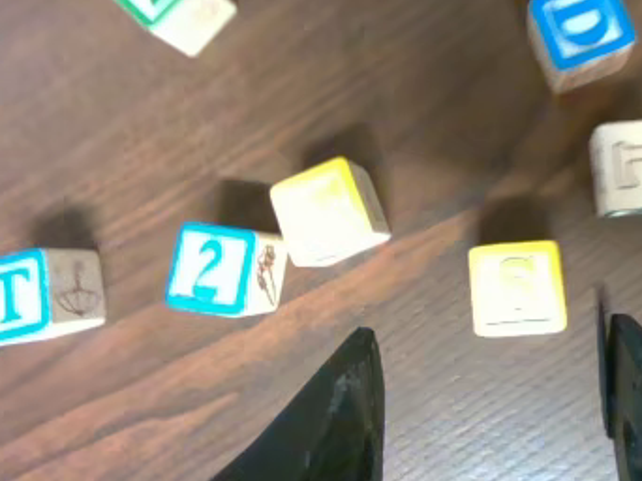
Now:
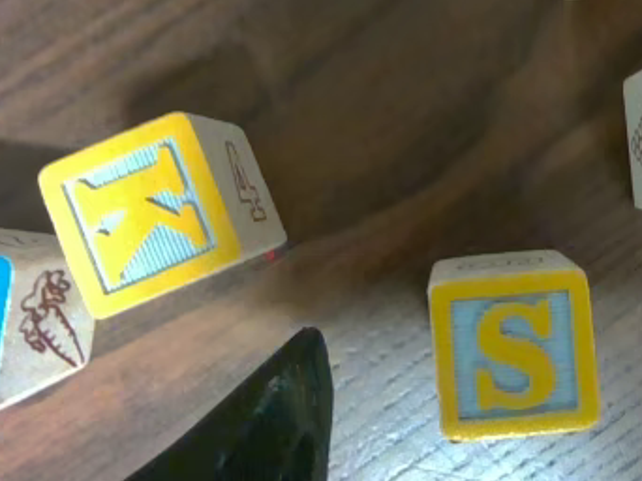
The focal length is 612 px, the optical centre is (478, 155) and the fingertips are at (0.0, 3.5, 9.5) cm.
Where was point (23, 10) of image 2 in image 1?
[250, 108]
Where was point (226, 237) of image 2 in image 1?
[359, 233]
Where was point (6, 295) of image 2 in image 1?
[252, 253]
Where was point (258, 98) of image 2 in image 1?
[376, 154]
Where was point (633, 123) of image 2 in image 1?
[593, 163]
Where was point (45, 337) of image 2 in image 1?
[264, 281]
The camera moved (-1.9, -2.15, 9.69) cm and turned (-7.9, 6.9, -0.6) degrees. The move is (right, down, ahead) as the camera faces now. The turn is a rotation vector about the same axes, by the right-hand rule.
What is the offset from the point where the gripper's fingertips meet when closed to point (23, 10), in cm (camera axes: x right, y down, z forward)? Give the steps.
Match in image 1: (250, 108)
Lens distortion: small
Corrected for the turn = (250, 108) rotated by (7.9, -6.9, 0.6) degrees = (157, 13)
Shift in x = 157 − 23 = 134 px
Pixels from centre = 157 − 478 = -321 px
Depth = (focal length × move right − pixels from centre × move ahead) / shift = (612 × (-1.9) − (-321) × 9.69) / 134 = (-1162.8 − (-3110.49)) / 134 = 1947.69 / 134 = 14.5 cm
Right of the camera ≈ -10.9 cm
Down from the camera ≈ -3.5 cm
From the fingertips = (right, down, depth) − fingertips = (-10.9, -3.5, 14.5) − (0.0, 3.5, 9.5) = (-10.9, -7.0, 5.0) cm
If I closed now, would that point be between the fingertips? no
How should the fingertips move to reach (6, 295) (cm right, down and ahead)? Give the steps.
Match in image 1: (252, 253)
Lens distortion: small
Corrected for the turn = (252, 253) rotated by (7.9, -6.9, 0.6) degrees = (167, 168)
Shift in x = 167 − 6 = 161 px
Pixels from centre = 167 − 478 = -311 px
Depth = (focal length × move right − pixels from centre × move ahead) / shift = (612 × (-1.9) − (-311) × 9.69) / 161 = (-1162.8 − (-3013.59)) / 161 = 1850.79 / 161 = 11.5 cm
Right of the camera = (x − centre x) × depth / focal length = (6 − 478) × 11.5 / 612 = -8.9 cm
Down from the camera = (y − centre y) × depth / focal length = (295 − 155) × 11.5 / 612 = 2.6 cm
From the fingertips = (right, down, depth) − fingertips = (-8.9, 2.6, 11.5) − (0.0, 3.5, 9.5) = (-8.9, -0.9, 2.0) cm
If I closed now, would that point be between the fingertips? no
